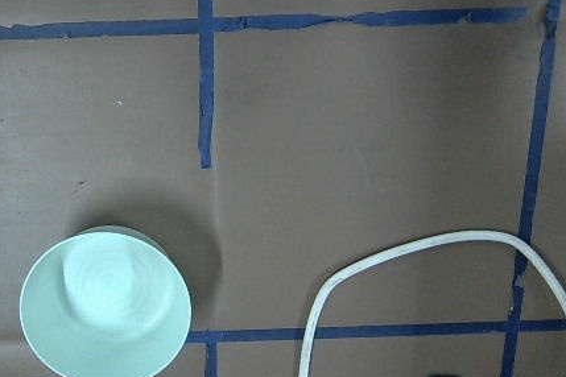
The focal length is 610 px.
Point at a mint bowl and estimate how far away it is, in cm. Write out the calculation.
Location: (104, 306)
Opposite edges: (40, 359), (170, 261)
Span in the image = sqrt((170 - 40)^2 + (359 - 261)^2) = 163 px
Real span: about 11.5 cm
Depth = focal length * real span / span in the image = 610 * 11.5 / 163 = 43.0 cm
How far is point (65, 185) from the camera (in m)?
0.446
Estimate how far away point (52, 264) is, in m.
0.441
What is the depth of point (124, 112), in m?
0.432
